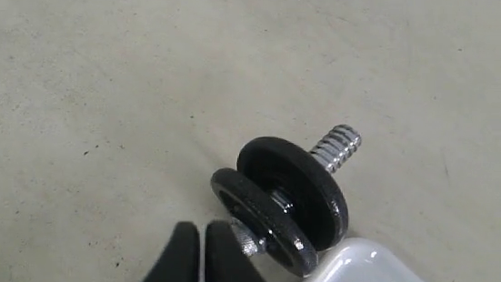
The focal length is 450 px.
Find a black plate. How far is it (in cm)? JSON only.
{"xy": [271, 161], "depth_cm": 30.8}
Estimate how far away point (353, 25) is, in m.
0.458
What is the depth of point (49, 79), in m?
0.412
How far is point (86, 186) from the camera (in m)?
0.370
